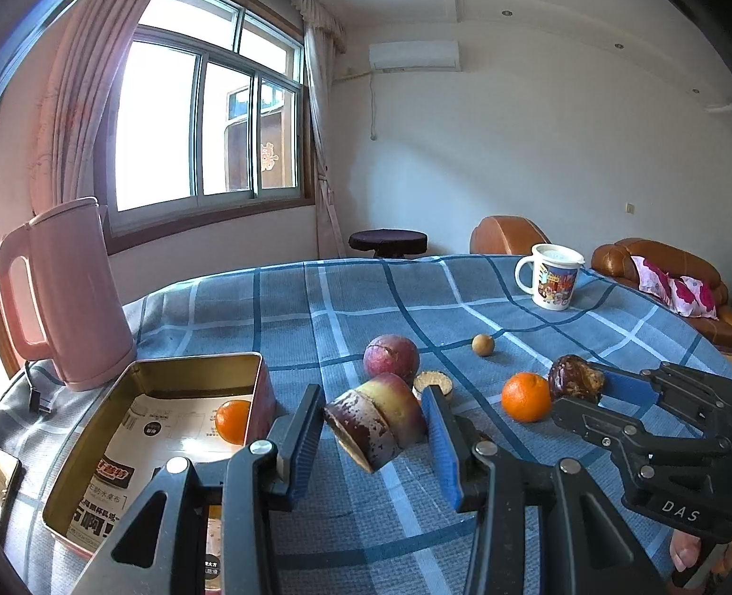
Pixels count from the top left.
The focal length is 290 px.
Let me know the depth of the point at <565, 211>. Answer in m. A rough figure will do.
Answer:
~2.1 meters
Between the point at <245, 232> and the point at <561, 472>, which is at greater depth?
Answer:
The point at <245, 232>
I want to know how far the point at <413, 127> is from the camera. Answer in m. A rough figure will do.
Answer:
~2.2 meters
what depth is the point at <258, 96> at
Answer in m. A rough figure will do.
Answer:
~1.5 meters
Depth check: which is nearer the camera, the point at <569, 504> or the point at <472, 477>?
Answer:
The point at <569, 504>
